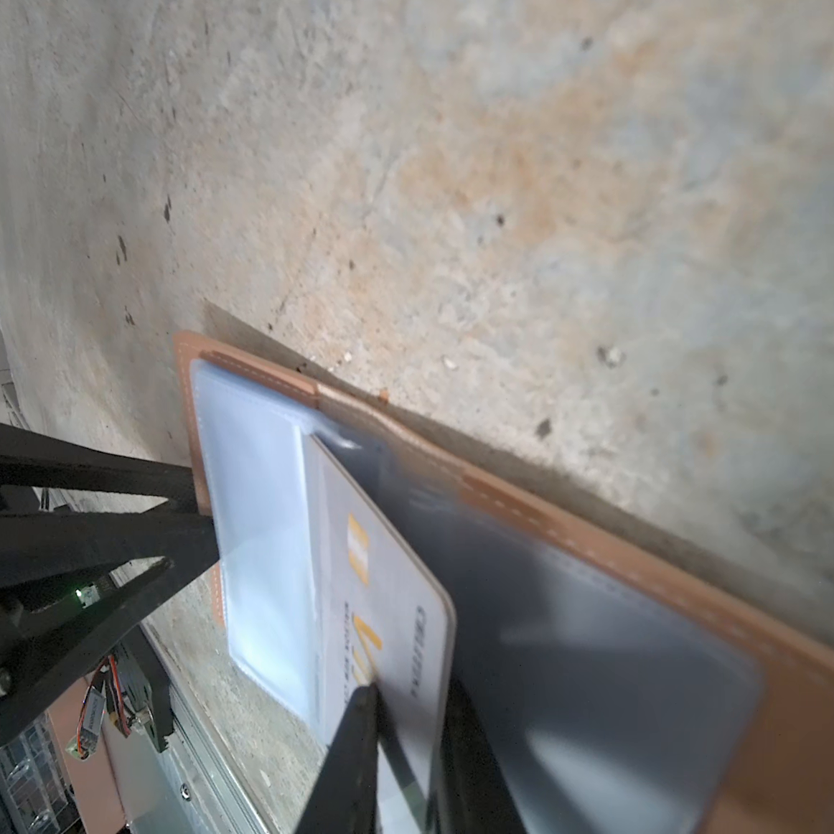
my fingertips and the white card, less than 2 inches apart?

Yes

